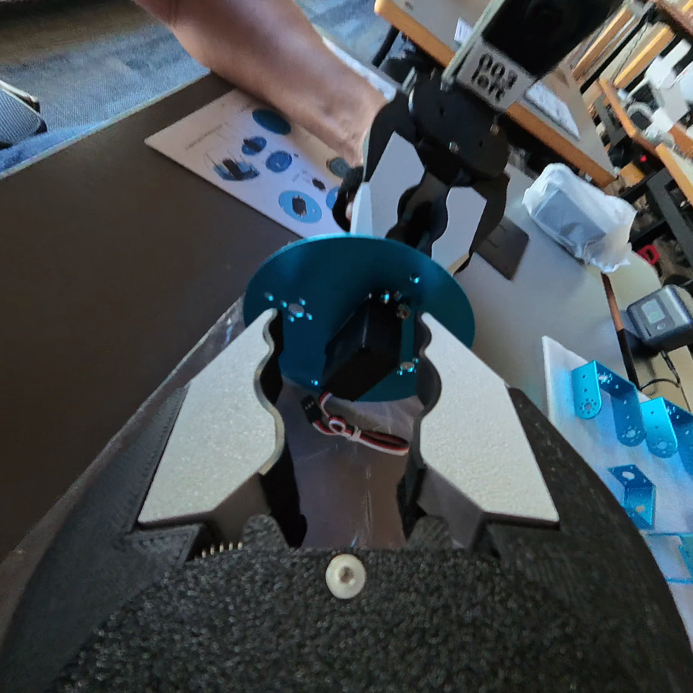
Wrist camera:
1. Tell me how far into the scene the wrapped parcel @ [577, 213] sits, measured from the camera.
47.3 cm
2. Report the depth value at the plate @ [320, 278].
15.0 cm
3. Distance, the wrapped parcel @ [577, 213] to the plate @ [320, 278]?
49.9 cm
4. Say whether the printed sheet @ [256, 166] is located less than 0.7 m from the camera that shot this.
yes
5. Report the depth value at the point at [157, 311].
20.4 cm
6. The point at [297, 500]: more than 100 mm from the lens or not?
yes
